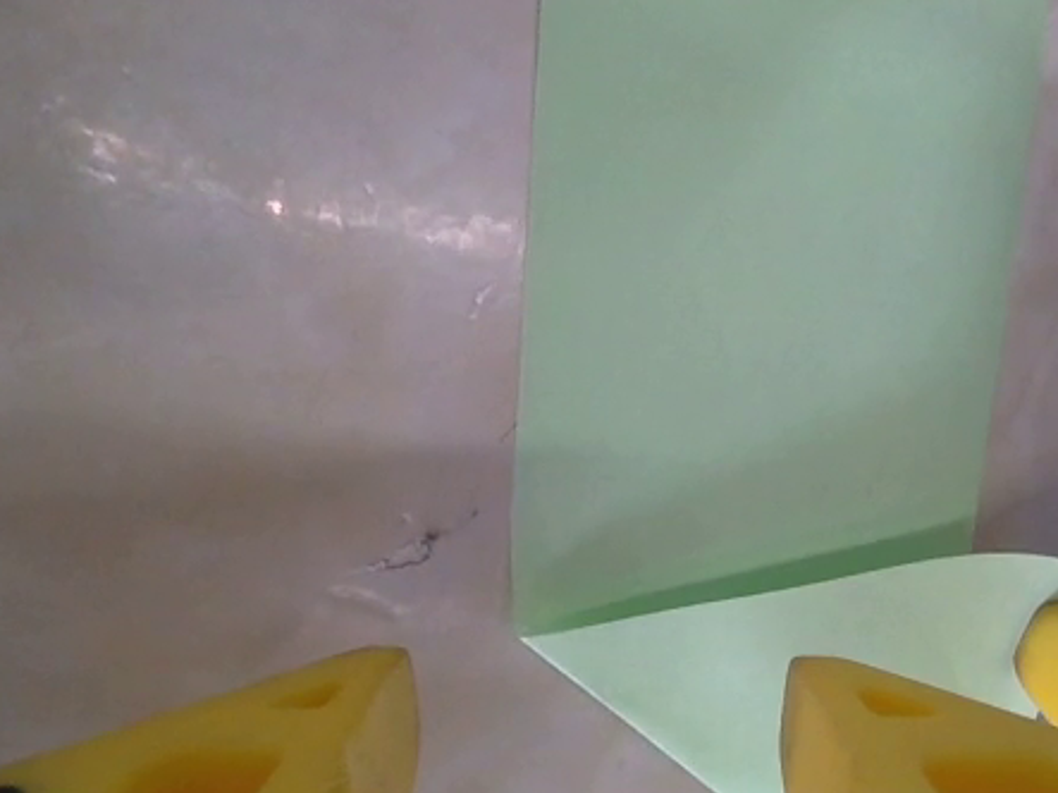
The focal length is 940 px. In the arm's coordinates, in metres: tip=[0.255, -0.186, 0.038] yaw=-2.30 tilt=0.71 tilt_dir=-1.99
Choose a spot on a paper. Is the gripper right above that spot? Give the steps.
Paper: pixel (791, 25)
Where the gripper would land: (462, 595)
Gap right in the image: about 0.051 m
Gap up in the image: about 0.068 m
Image right, in the arm's axes = (cos(yaw), sin(yaw)) = (cos(-2.30), sin(-2.30)) = (-0.666, -0.746)
Image up, in the arm's axes = (-sin(yaw), cos(yaw)) = (0.746, -0.666)
Move = gap right * image right + gap up * image up = 0.051 * (-0.666, -0.746) + 0.068 * (0.746, -0.666) = (0.017, -0.083) m
Target = tip + move = (0.255, -0.186) + (0.017, -0.083) = (0.272, -0.269) m
Length of the move = sqrt(0.017^2 + (-0.083)^2) = 0.085 m
Lined up (within 0.02 m)? 0.085 >= 0.02, so no
